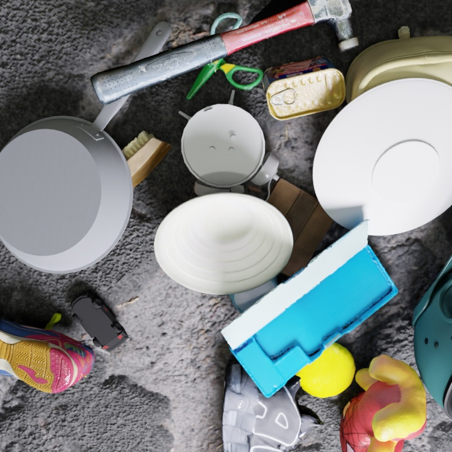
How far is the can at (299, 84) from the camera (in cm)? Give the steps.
Edge pixels: (265, 96), (344, 78)
Real span ~ 10.3 cm
Span in the image = sqrt((344 - 265)**2 + (96 - 78)**2) = 81 px
Focal length ~ 580 px
Distance from the camera = focal length * real span / span in the image = 580 * 10.3 / 81 = 73.8 cm
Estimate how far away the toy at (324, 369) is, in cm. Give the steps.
Edge pixels: (305, 392), (351, 354)
Real span ~ 9.0 cm
Span in the image = sqrt((351 - 305)**2 + (392 - 354)**2) = 60 px
Distance from the camera = focal length * real span / span in the image = 580 * 9.0 / 60 = 87.0 cm
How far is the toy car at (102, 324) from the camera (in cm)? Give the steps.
Edge pixels: (80, 295), (117, 347)
Real span ~ 8.9 cm
Span in the image = sqrt((117 - 80)**2 + (347 - 295)**2) = 64 px
Distance from the camera = focal length * real span / span in the image = 580 * 8.9 / 64 = 80.7 cm
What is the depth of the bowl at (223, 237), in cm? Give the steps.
Edge pixels: (153, 242), (293, 242)
Real span ~ 18.4 cm
Span in the image = 293 - 153 = 140 px
Distance from the camera = focal length * real span / span in the image = 580 * 18.4 / 140 = 76.2 cm
